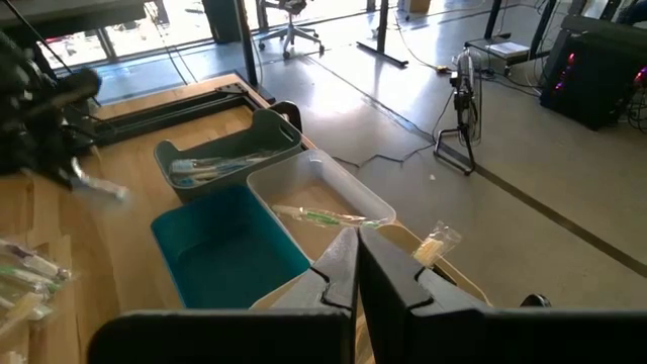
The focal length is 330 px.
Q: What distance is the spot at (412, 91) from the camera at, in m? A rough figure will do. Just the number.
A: 2.7
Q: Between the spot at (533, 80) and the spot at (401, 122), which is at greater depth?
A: spot at (533, 80)
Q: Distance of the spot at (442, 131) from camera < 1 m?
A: No.
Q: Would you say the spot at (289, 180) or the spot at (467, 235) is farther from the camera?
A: spot at (467, 235)
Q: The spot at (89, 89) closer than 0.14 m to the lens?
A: No.
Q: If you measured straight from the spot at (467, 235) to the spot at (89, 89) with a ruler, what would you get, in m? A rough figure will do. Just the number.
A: 1.5
